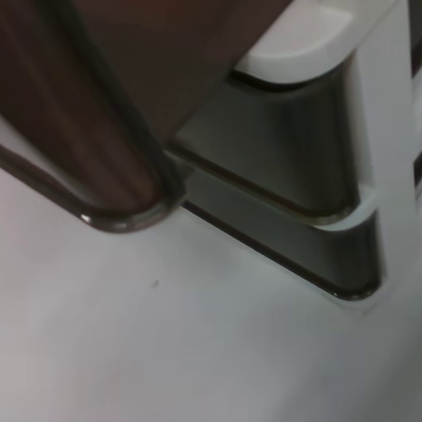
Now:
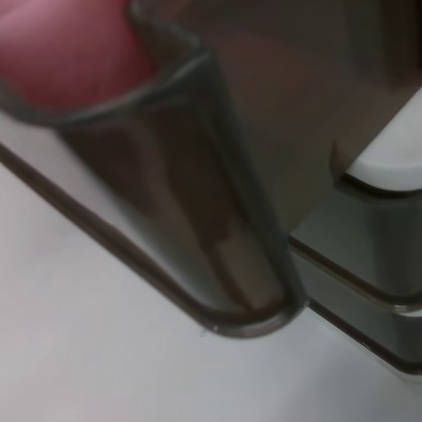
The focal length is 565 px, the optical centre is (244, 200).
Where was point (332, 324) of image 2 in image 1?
[274, 263]
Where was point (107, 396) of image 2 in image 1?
[59, 348]
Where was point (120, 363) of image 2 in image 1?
[72, 316]
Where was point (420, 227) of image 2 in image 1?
[319, 125]
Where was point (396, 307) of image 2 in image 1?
[316, 221]
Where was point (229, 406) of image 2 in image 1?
[178, 347]
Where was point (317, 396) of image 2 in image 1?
[262, 330]
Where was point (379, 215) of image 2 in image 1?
[279, 114]
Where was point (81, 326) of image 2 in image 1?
[32, 285]
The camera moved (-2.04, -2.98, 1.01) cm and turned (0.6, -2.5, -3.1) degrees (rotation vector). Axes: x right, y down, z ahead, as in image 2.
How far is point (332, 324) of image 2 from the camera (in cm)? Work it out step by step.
In image 1: (274, 263)
Lens distortion: small
Without the rotation = (274, 263) rotated by (-0.6, 2.5, 3.1) degrees = (295, 271)
Disparity in y = 271 - 324 = -53 px
Pixels from centre = 271 - 200 = 71 px
Depth = (focal length · move down - pixels from centre · move ahead) / disparity = (565 · (-2.98) - 71 · 1.01) / (-53) = (-1683.7 - 71.71) / (-53) = -1755.41 / (-53) = 33.1 cm
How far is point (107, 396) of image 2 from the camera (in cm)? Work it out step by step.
In image 1: (59, 348)
Lens distortion: small
Without the rotation = (59, 348) rotated by (-0.6, 2.5, 3.1) degrees = (78, 343)
Disparity in y = 343 - 396 = -53 px
Pixels from centre = 343 - 200 = 143 px
Depth = (focal length · move down - pixels from centre · move ahead) / disparity = (565 · (-2.98) - 143 · 1.01) / (-53) = (-1683.7 - 144.43) / (-53) = -1828.13 / (-53) = 34.5 cm
